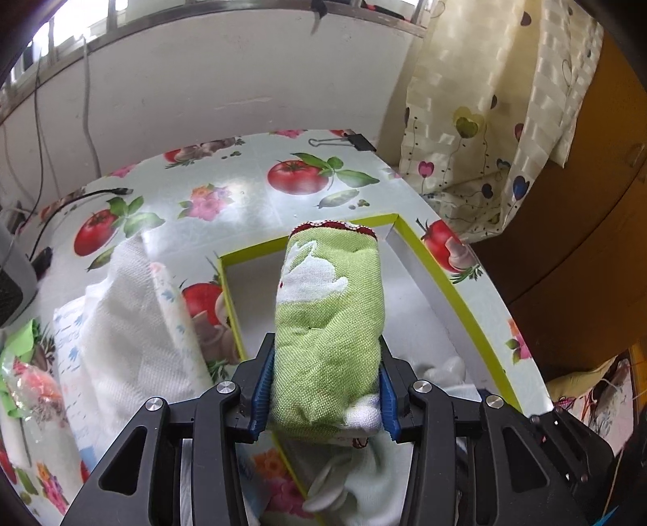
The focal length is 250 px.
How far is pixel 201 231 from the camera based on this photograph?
0.668ft

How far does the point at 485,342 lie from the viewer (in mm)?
147

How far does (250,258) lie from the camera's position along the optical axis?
16.4cm

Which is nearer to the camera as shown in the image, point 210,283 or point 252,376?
point 252,376

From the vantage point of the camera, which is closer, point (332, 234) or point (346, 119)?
point (332, 234)

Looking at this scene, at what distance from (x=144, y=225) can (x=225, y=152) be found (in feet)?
0.459

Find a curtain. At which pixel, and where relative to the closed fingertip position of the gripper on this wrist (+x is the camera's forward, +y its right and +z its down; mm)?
(485, 121), offset (234, 342, -355)

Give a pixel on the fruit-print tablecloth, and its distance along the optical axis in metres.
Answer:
(250, 186), 0.243 metres

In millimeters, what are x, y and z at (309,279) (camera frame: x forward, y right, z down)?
(115, -6, 2)

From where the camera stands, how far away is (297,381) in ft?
0.270

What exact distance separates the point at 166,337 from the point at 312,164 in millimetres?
254

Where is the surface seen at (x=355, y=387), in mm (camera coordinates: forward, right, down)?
(83, 12, 40)

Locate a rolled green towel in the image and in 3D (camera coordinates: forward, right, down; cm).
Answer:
(329,324), at (9.8, 0.3, 2.0)

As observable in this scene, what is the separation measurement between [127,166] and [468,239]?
63.1 cm

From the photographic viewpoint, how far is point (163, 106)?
0.287 m

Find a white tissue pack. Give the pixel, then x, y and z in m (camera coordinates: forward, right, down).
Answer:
(134, 324), at (0.081, -0.079, 0.021)

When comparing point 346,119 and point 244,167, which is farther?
point 346,119

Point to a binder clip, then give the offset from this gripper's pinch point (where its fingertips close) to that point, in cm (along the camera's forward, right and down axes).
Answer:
(347, 142), offset (19.4, 3.7, -22.7)

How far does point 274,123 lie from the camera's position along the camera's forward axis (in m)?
0.408

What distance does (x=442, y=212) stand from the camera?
1.759 ft

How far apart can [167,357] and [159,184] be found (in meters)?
0.236

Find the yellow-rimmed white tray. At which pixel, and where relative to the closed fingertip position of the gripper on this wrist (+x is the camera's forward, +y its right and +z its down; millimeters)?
(445, 278), offset (42, 93, -32)

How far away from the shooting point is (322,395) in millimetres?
78
